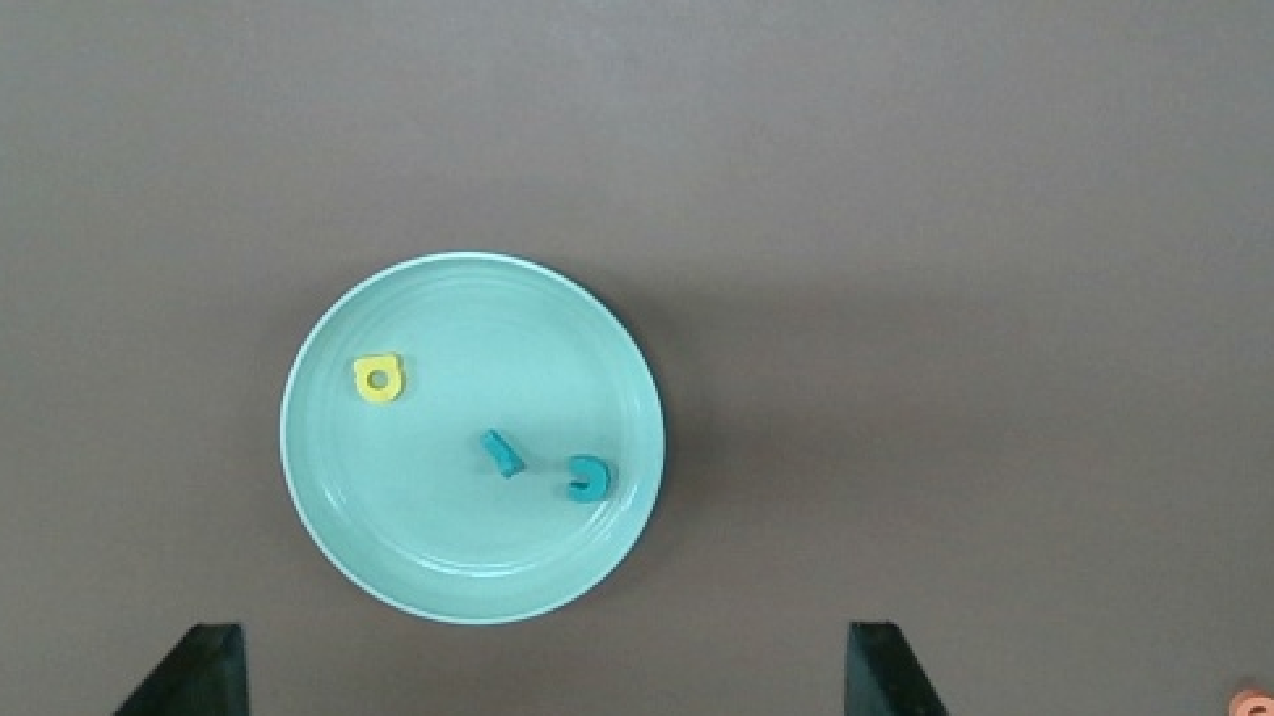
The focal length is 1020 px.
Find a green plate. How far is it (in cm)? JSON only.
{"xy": [509, 347], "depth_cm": 53.3}
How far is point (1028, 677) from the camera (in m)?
0.559
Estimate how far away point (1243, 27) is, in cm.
51.0
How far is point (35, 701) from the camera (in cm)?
57.3
